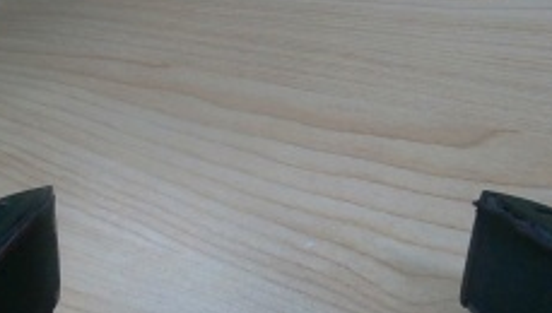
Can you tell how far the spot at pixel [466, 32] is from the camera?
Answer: Roughly 0.227 metres from the viewpoint.
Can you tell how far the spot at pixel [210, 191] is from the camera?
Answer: Roughly 0.172 metres from the viewpoint.
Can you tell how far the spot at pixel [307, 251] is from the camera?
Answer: Roughly 0.151 metres from the viewpoint.
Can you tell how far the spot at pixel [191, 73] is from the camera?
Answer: Roughly 0.226 metres from the viewpoint.
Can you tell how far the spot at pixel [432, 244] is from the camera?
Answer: Roughly 0.150 metres from the viewpoint.
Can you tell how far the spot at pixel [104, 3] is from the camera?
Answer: Roughly 0.289 metres from the viewpoint.
